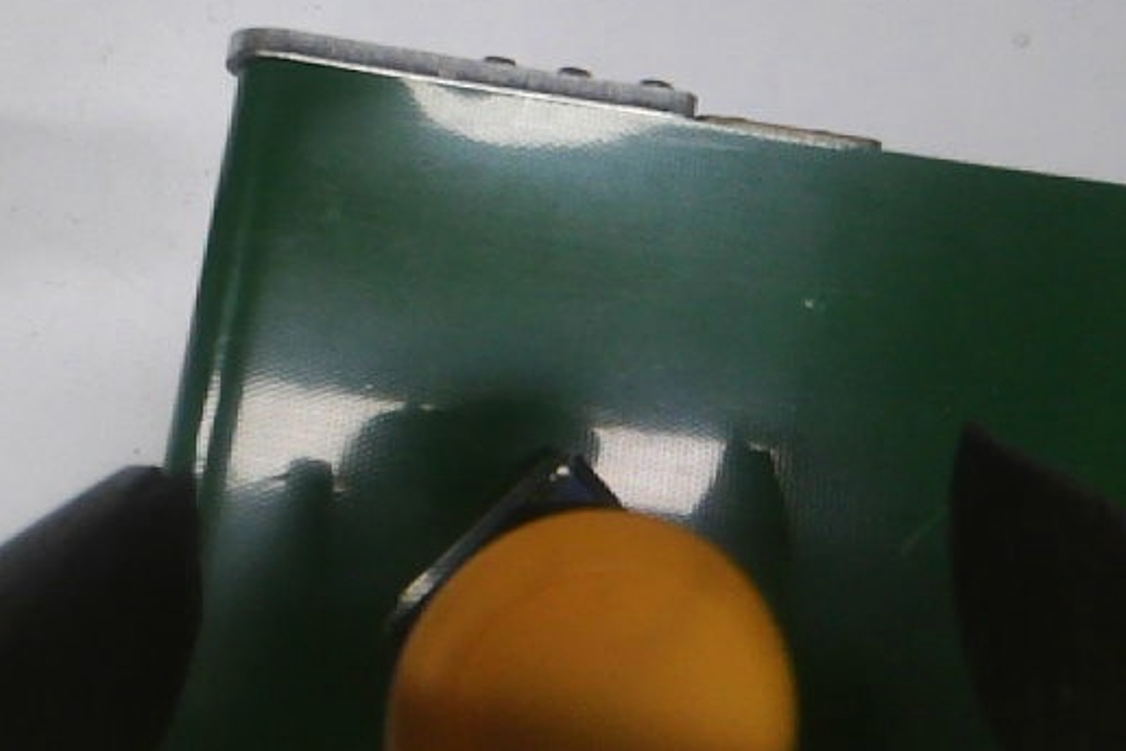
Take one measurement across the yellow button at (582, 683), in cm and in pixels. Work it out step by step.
True size ≈ 3.9 cm
Endpoints: (393, 683), (793, 683)
Size in the image = 793 - 393 = 400 px
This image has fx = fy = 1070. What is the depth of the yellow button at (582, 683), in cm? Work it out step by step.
Depth = focal length × true size / size in the image = 1070 × 3.9 / 400 = 10.4 cm
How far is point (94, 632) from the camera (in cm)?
9.5
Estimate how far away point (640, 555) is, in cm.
10.7
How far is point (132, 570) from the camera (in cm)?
10.1
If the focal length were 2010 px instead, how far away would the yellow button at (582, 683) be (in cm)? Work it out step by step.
Depth = focal length × true size / size in the image = 2010 × 3.9 / 400 = 19.6 cm
